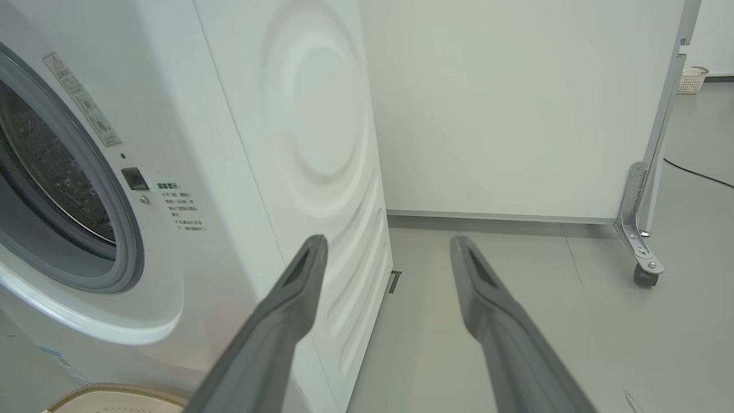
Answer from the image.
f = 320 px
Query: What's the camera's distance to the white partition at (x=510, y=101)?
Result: Around 764 millimetres.
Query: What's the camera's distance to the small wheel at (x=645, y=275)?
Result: Around 686 millimetres.
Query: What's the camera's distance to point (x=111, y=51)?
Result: Around 221 millimetres.
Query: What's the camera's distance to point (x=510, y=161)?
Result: Around 828 millimetres.
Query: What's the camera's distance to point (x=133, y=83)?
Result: Around 228 millimetres.
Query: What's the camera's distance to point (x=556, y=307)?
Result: Around 692 millimetres.
